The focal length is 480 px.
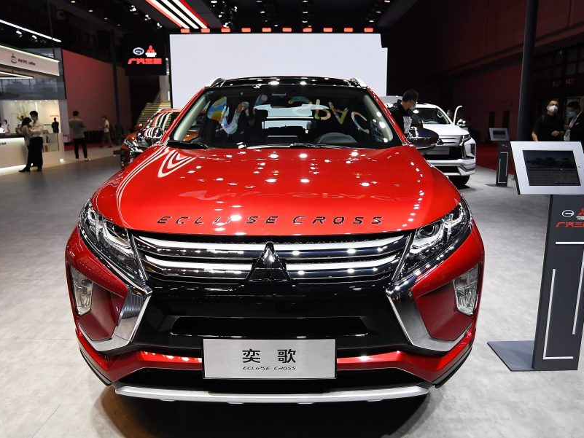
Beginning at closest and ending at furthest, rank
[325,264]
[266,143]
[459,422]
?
[325,264], [459,422], [266,143]

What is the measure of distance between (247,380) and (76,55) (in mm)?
26884

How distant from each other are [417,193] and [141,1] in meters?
13.9

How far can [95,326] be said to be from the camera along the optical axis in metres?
1.58

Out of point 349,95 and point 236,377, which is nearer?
point 236,377

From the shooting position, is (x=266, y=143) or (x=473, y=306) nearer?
(x=473, y=306)

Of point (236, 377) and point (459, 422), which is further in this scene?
point (459, 422)

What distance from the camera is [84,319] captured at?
1640mm

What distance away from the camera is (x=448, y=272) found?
1541 mm

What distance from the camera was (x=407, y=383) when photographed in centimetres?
152

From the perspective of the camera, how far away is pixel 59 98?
23.0 meters

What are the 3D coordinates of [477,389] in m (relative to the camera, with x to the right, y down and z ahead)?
(0.84, 0.77, 2.14)

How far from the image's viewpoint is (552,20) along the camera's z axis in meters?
15.7

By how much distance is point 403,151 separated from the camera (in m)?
2.29

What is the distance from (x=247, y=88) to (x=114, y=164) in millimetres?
12046

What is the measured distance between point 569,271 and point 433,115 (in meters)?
6.84

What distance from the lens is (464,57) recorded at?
954 inches

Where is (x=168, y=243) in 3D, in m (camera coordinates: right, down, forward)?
(-0.39, 0.08, 1.50)

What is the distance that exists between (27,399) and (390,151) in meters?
1.98

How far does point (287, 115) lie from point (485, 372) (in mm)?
1730

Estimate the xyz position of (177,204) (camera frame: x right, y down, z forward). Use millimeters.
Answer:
(-388, -50, 1618)

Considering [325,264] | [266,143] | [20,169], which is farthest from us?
[20,169]

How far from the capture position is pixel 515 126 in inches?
862
